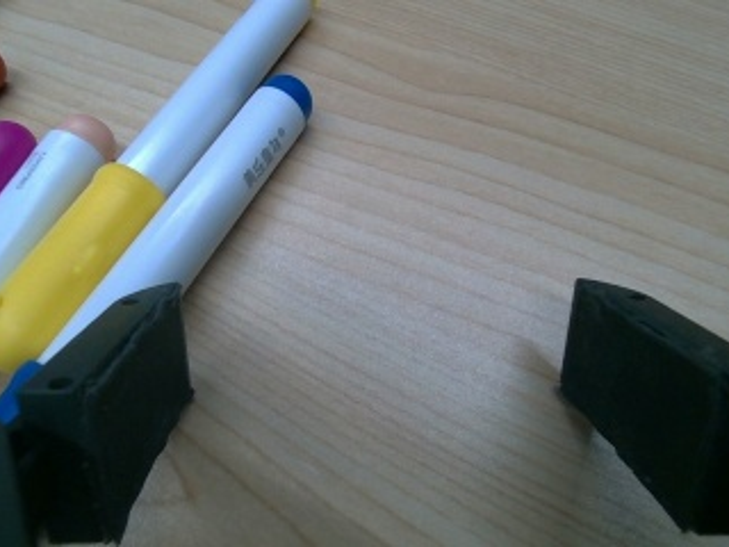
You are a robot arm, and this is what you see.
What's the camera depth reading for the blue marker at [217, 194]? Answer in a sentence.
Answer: The blue marker at [217, 194] appears at a camera distance of 4.2 in.
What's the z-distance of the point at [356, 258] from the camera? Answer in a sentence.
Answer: From the viewpoint of this photo, the point at [356, 258] is 4.6 in away.
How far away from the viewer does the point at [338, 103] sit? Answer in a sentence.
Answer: The depth of the point at [338, 103] is 5.6 in.
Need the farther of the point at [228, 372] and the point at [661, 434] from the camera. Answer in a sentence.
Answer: Checking the point at [228, 372] against the point at [661, 434], the farther from the camera turns out to be the point at [228, 372].
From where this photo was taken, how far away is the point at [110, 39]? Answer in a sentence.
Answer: The point at [110, 39] sits 5.9 in from the camera.
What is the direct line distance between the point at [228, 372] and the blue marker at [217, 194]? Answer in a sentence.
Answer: The point at [228, 372] and the blue marker at [217, 194] sit about 1.5 in from each other.
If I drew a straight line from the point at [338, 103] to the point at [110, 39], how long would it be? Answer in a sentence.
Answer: The distance separating the point at [338, 103] and the point at [110, 39] is roughly 3.0 in.
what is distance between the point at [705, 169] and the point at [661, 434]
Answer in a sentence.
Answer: The point at [705, 169] and the point at [661, 434] sit about 3.8 in from each other.
